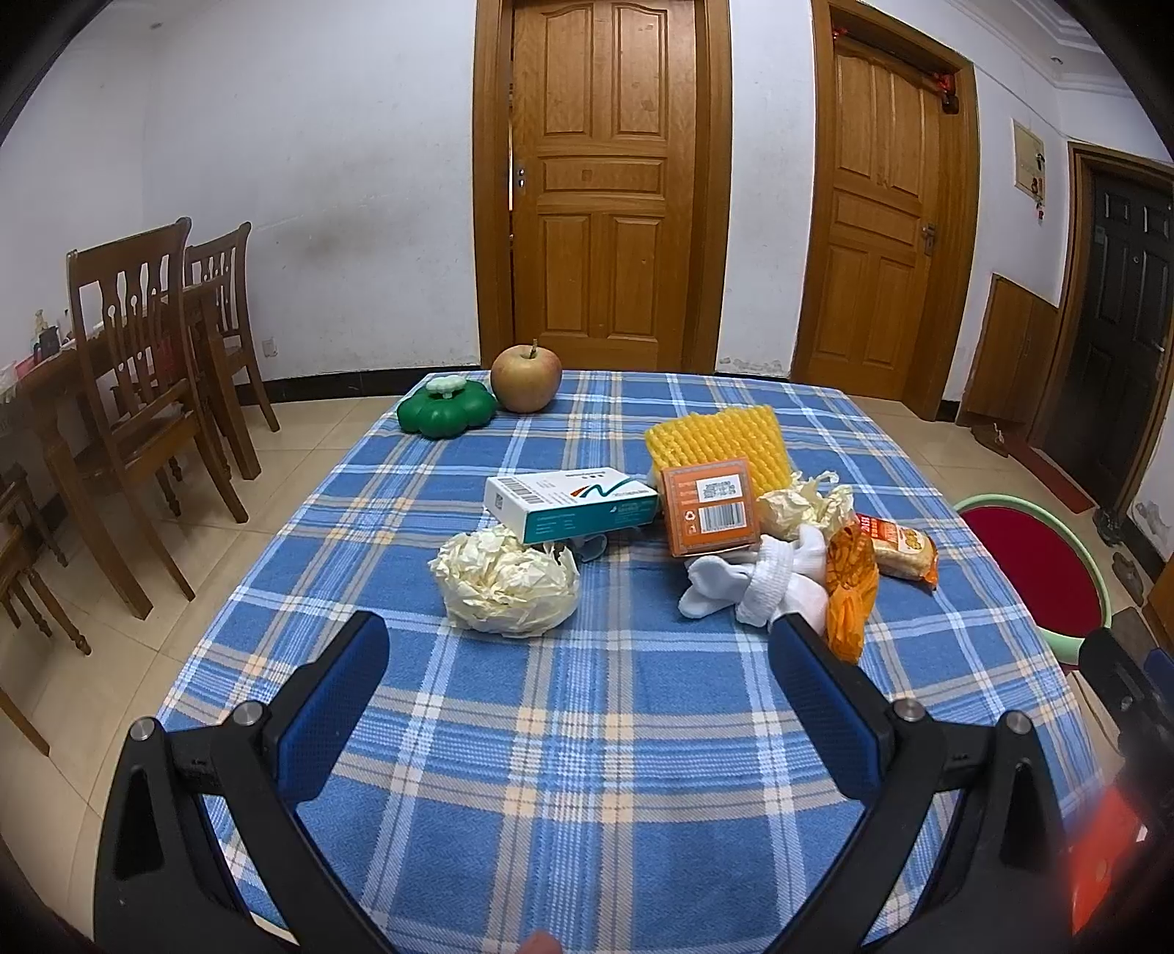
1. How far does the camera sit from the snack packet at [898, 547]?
23.5 cm.
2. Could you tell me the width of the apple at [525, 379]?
7.0 cm.
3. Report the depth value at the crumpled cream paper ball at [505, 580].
19.5 cm.
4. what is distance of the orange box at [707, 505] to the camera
20.9 cm.
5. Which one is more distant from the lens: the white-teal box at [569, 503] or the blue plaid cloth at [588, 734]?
The white-teal box.
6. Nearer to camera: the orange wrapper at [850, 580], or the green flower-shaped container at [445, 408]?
The orange wrapper.
